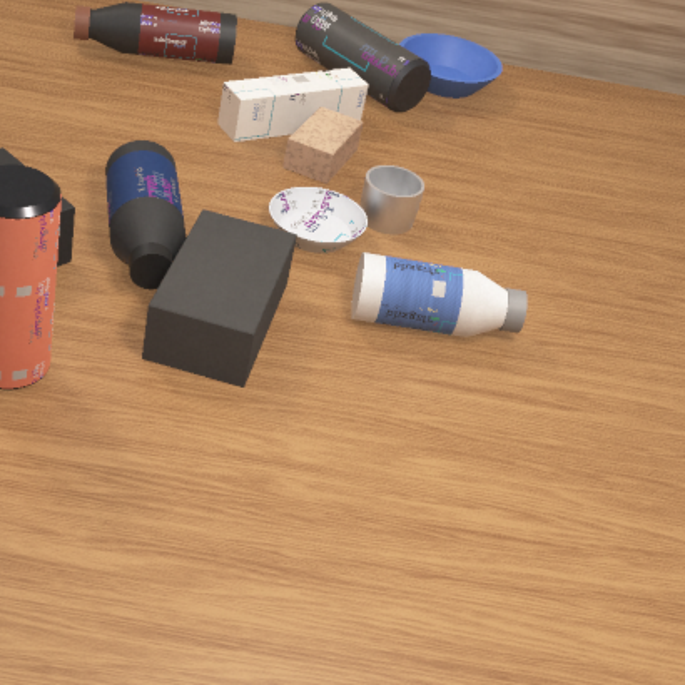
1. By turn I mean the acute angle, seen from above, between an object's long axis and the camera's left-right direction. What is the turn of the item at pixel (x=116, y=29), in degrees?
7 deg
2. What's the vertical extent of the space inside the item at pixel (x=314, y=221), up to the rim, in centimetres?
1.4 centimeters
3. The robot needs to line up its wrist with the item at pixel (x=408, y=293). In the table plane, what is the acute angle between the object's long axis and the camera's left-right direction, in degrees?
1 deg
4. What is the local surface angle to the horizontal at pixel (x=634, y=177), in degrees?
0 deg
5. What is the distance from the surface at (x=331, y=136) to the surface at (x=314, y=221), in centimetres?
9.7 centimeters
